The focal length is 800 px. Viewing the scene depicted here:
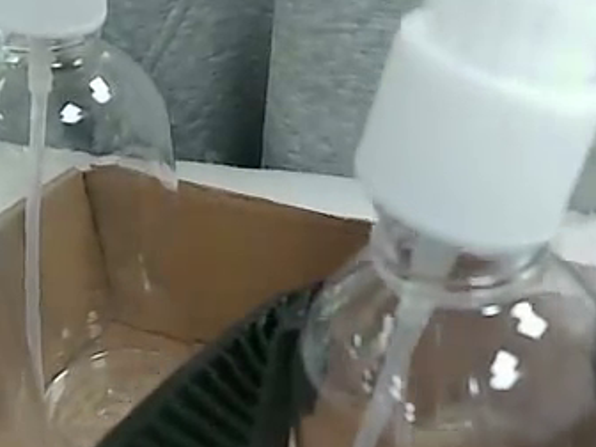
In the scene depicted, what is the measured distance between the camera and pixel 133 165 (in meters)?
0.181

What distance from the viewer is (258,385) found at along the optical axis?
0.112m

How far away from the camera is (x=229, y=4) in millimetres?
319

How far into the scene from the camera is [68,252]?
0.665 ft

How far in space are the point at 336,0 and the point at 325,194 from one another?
0.235ft

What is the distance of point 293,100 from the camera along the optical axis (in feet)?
1.001

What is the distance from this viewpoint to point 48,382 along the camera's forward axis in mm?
218

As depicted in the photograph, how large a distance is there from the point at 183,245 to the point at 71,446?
5.6cm

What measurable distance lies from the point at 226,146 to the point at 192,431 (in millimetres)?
265

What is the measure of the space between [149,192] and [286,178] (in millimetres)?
126

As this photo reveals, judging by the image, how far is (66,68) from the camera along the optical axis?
16.1 centimetres

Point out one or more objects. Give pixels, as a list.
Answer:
- clear bottle [440,444]

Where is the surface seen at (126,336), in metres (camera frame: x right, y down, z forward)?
(-0.047, 0.032, 0.234)

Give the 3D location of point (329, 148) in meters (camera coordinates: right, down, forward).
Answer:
(0.012, -0.029, 0.308)

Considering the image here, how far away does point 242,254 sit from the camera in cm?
21.9
